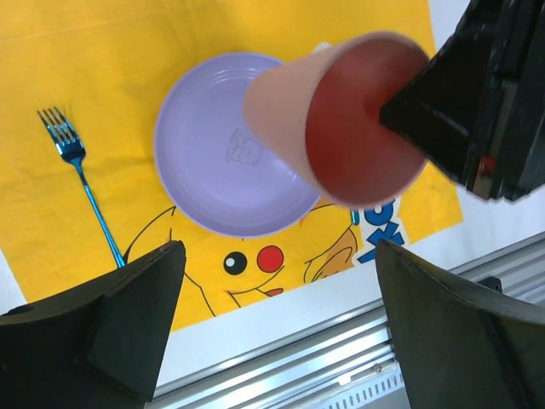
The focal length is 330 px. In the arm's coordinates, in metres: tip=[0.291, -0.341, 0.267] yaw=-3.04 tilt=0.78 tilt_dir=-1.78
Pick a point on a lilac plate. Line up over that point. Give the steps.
Lilac plate: pixel (230, 183)
Where the gripper would land: (220, 194)
Offset right in the image ≈ 0.011 m
Offset up in the image ≈ 0.012 m
Image right, in the arm's axes = (cos(yaw), sin(yaw)) = (cos(-3.04), sin(-3.04)) = (-0.995, -0.101)
Image up, in the arm's axes = (-sin(yaw), cos(yaw)) = (0.101, -0.995)
Move = offset right · image right + offset up · image up = 0.011 · (-0.995, -0.101) + 0.012 · (0.101, -0.995) = (-0.010, -0.013) m
New position = tip + move = (0.291, -0.341) + (-0.010, -0.013) = (0.281, -0.354) m
Length of the move = √((-0.010)² + (-0.013)²) = 0.016 m
Lined up before the move (within 0.02 m)? 0.016 < 0.02, so yes
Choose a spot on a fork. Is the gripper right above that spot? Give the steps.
Fork: pixel (69, 144)
Where the gripper would land: (220, 194)
Offset right in the image ≈ -0.153 m
Offset up in the image ≈ 0.057 m
Image right, in the arm's axes = (cos(yaw), sin(yaw)) = (cos(-3.04), sin(-3.04)) = (-0.995, -0.101)
Image up, in the arm's axes = (-sin(yaw), cos(yaw)) = (0.101, -0.995)
Move = offset right · image right + offset up · image up = -0.153 · (-0.995, -0.101) + 0.057 · (0.101, -0.995) = (0.158, -0.041) m
New position = tip + move = (0.291, -0.341) + (0.158, -0.041) = (0.449, -0.382) m
Length of the move = √(0.158² + (-0.041)²) = 0.163 m
Lined up (within 0.02 m)? 0.163 ≥ 0.02, so no
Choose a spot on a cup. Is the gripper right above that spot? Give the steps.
Cup: pixel (343, 77)
Where the gripper would land: (220, 194)
Offset right in the image ≈ 0.060 m
Offset up in the image ≈ 0.090 m
Image right, in the arm's axes = (cos(yaw), sin(yaw)) = (cos(-3.04), sin(-3.04)) = (-0.995, -0.101)
Image up, in the arm's axes = (-sin(yaw), cos(yaw)) = (0.101, -0.995)
Move = offset right · image right + offset up · image up = 0.060 · (-0.995, -0.101) + 0.090 · (0.101, -0.995) = (-0.051, -0.096) m
New position = tip + move = (0.291, -0.341) + (-0.051, -0.096) = (0.240, -0.437) m
Length of the move = √((-0.051)² + (-0.096)²) = 0.109 m
Lined up (within 0.02 m)? 0.109 ≥ 0.02, so no
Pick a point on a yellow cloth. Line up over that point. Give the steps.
Yellow cloth: pixel (103, 60)
Where the gripper would land: (220, 194)
Offset right in the image ≈ -0.114 m
Offset up in the image ≈ 0.140 m
Image right, in the arm's axes = (cos(yaw), sin(yaw)) = (cos(-3.04), sin(-3.04)) = (-0.995, -0.101)
Image up, in the arm's axes = (-sin(yaw), cos(yaw)) = (0.101, -0.995)
Move = offset right · image right + offset up · image up = -0.114 · (-0.995, -0.101) + 0.140 · (0.101, -0.995) = (0.128, -0.128) m
New position = tip + move = (0.291, -0.341) + (0.128, -0.128) = (0.419, -0.469) m
Length of the move = √(0.128² + (-0.128)²) = 0.181 m
Lined up before the move (within 0.02 m)? 0.181 ≥ 0.02, so no
